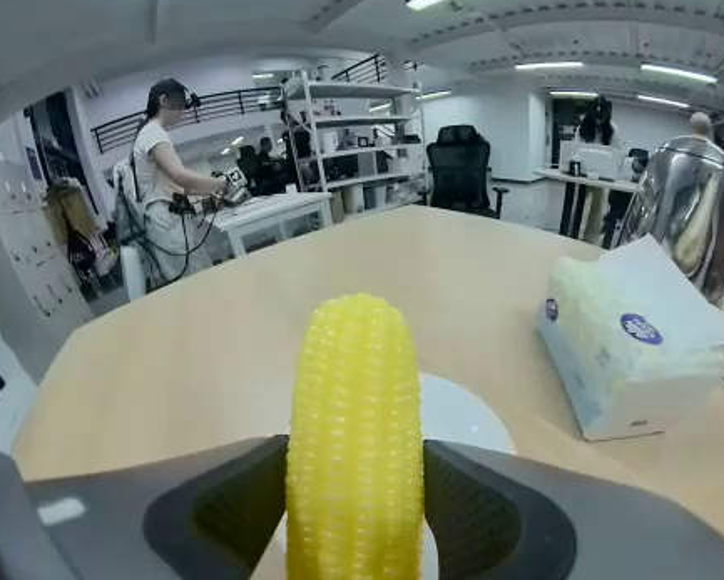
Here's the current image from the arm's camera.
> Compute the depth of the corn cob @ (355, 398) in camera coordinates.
Roughly 7.8 cm.
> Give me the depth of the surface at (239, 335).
29.1 cm from the camera.
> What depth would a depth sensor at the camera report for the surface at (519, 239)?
Around 44.2 cm.
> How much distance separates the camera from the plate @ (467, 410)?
About 15.8 cm from the camera.
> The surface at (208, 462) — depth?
Close to 5.8 cm.
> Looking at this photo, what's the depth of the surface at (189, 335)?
About 30.7 cm.
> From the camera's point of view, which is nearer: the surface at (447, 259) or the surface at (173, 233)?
The surface at (447, 259) is closer to the camera.
